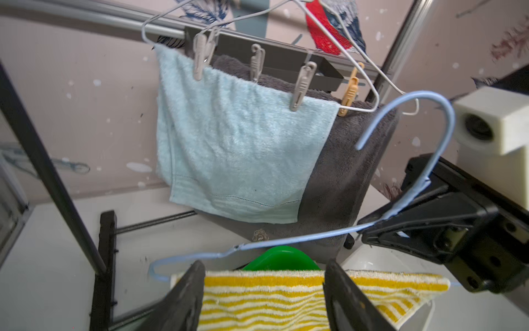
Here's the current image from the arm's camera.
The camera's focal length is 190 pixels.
Operator: How far across, left or right, is the white clothespin seen at (307, 71) from the jaws? Use centimeters.
Robot: 5.6 cm right, roughly.
Operator: Estimate the left/right move needed to align the gripper with the tan clothespin seen at (351, 90). Use centimeters.
Robot: Around 13.4 cm right.
Operator: Would the tool's pointing direction hit within 4 cm of the light blue towel seen at (239, 148)?
Robot: No.
Operator: Can you see if the grey clothespin seen at (204, 44) is left of the fingertips?
Robot: Yes.
Operator: How far do I need to slide sideways to line up with the dark grey towel seen at (346, 167)? Use centimeters.
Robot: About 15.3 cm right.
Operator: If I want the jaws centered on the grey clothespin seen at (204, 44) vertically in the wrist view, how far up or down do I go? Use centimeters.
Robot: Move 10.8 cm up.
